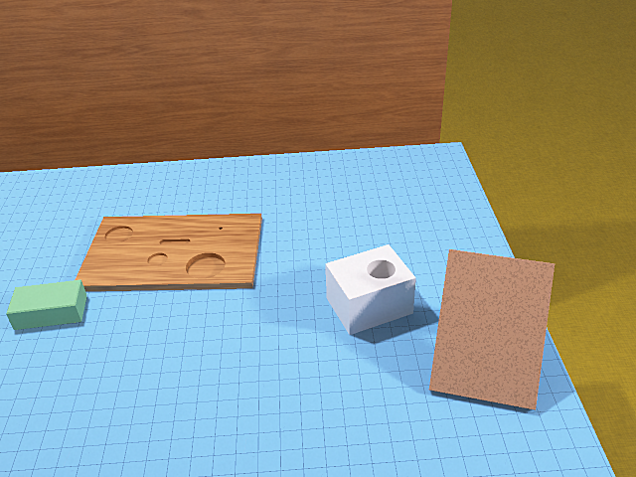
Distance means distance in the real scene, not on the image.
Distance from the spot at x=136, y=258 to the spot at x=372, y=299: 302 mm
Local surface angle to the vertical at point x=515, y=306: 44°
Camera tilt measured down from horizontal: 39°
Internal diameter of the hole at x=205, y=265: 47 mm
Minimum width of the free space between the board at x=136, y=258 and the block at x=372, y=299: 88 mm
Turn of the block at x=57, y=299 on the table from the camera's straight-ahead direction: 84°
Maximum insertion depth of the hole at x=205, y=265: 7 mm
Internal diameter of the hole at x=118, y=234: 35 mm
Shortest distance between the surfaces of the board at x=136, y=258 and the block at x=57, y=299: 8 mm
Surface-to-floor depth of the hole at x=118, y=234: 4 mm
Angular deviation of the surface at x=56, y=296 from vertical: 90°
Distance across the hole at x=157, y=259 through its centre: 24 mm
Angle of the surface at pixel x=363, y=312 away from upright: 0°
